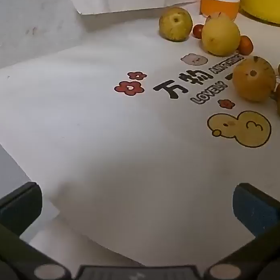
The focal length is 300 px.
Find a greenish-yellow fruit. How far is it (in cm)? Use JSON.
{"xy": [176, 23], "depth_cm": 42.3}
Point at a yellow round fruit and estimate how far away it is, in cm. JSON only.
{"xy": [220, 35], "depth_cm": 39.3}
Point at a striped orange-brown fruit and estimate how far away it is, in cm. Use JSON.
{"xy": [254, 79], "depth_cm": 30.2}
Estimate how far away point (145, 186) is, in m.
0.213
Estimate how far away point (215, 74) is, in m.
0.370
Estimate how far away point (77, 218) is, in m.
0.186
